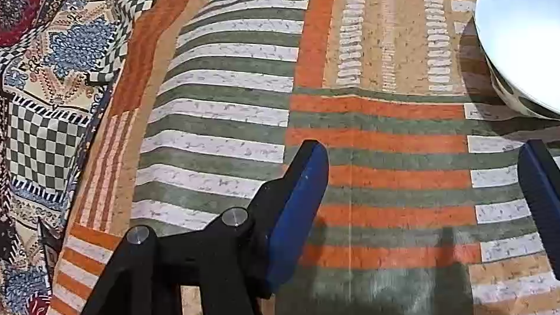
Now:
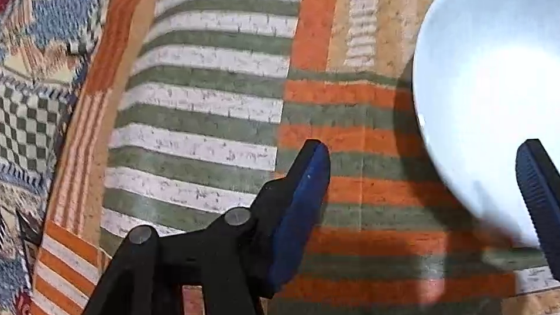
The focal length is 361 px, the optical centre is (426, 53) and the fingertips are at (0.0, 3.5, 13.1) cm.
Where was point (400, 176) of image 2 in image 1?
[383, 166]
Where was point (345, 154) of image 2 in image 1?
[339, 149]
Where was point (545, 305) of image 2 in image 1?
[508, 271]
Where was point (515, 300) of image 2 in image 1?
[481, 267]
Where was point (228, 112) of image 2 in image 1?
[245, 119]
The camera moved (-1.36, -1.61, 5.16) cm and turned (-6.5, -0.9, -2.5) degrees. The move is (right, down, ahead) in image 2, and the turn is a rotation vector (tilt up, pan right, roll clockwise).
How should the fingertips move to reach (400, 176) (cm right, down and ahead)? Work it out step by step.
Match in image 1: (383, 166)
Lens distortion: small
With the camera's turn undone = (383, 166) rotated by (6.5, 0.9, 2.5) degrees = (386, 120)
Shift in y = 120 - 176 = -56 px
Pixels from centre = 120 - 53 = 67 px
Depth = (focal length * move down - pixels from centre * move ahead) / shift = (361 * (-1.61) - 67 * 5.16) / (-56) = (-581.21 - 345.72) / (-56) = -926.93 / (-56) = 16.6 cm
Right of the camera: about -1.2 cm
Down from the camera: about 5.9 cm
From the fingertips = (right, down, depth) - fingertips = (-1.2, 5.9, 16.6) - (0.0, 3.5, 13.1) = (-1.2, 2.4, 3.5) cm
Between the fingers? no
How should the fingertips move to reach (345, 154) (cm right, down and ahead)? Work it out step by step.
Match in image 1: (339, 149)
Lens distortion: small
With the camera's turn undone = (339, 149) rotated by (6.5, 0.9, 2.5) degrees = (344, 102)
Shift in y = 102 - 154 = -52 px
Pixels from centre = 102 - 53 = 49 px
Depth = (focal length * move down - pixels from centre * move ahead) / shift = (361 * (-1.61) - 49 * 5.16) / (-52) = (-581.21 - 252.84) / (-52) = -834.05 / (-52) = 16.0 cm
Right of the camera: about -3.7 cm
Down from the camera: about 4.7 cm
From the fingertips = (right, down, depth) - fingertips = (-3.7, 4.7, 16.0) - (0.0, 3.5, 13.1) = (-3.7, 1.2, 2.9) cm
Between the fingers? no
